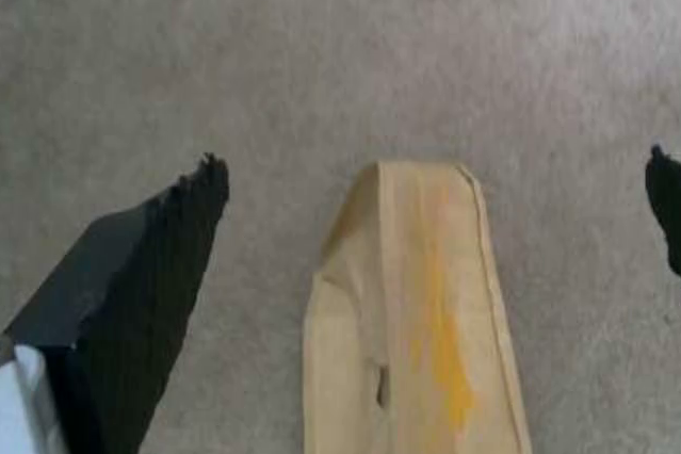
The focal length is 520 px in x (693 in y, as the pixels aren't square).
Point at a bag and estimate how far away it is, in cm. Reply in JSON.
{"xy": [416, 350], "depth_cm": 24.3}
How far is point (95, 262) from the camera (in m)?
0.084
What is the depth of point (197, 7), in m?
0.385
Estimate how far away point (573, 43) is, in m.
0.395
